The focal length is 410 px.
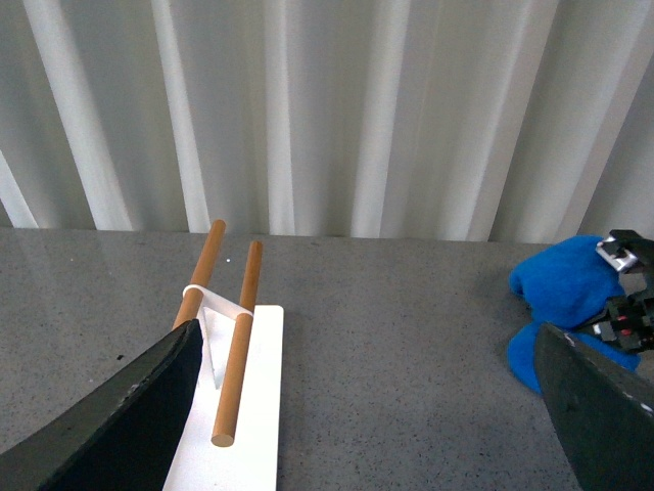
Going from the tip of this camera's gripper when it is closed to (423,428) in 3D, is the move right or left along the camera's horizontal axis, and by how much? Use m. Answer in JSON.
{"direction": "right", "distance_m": 0.084}

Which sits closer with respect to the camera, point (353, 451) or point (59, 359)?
point (353, 451)

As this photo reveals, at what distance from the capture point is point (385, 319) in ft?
1.724

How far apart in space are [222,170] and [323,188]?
0.162 metres

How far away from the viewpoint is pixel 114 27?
1.774 ft

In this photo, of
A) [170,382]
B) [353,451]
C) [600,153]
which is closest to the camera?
[170,382]

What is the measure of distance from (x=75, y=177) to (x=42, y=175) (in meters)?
0.049

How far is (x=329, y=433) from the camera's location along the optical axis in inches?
14.97

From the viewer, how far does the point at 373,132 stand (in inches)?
23.60

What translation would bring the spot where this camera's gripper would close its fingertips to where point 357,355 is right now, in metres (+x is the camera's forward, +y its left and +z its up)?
(0.368, -0.026, -0.098)

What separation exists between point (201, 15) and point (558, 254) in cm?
52.5

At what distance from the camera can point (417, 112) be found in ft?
1.930

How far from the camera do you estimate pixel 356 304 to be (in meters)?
0.550

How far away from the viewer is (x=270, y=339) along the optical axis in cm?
47.7

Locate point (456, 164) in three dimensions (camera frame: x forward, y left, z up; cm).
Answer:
(65.0, -20.7, 13.9)

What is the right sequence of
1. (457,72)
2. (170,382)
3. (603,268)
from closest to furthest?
(170,382)
(603,268)
(457,72)

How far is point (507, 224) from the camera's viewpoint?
731mm

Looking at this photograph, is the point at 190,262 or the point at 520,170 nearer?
the point at 190,262

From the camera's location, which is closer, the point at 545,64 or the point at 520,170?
the point at 545,64

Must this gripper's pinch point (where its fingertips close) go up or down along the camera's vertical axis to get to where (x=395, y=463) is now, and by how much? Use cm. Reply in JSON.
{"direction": "down", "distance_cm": 16.6}

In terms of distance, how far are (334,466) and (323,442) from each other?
0.025 m

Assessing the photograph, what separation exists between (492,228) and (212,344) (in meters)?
0.528

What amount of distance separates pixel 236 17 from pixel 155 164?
260 millimetres

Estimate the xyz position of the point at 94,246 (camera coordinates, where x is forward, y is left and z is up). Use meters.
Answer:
(0.644, 0.369, 0.009)

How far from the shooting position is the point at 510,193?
69.6 centimetres

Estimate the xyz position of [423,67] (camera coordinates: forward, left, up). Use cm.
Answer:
(55.3, -13.2, 25.1)

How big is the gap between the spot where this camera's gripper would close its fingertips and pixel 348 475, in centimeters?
29.8
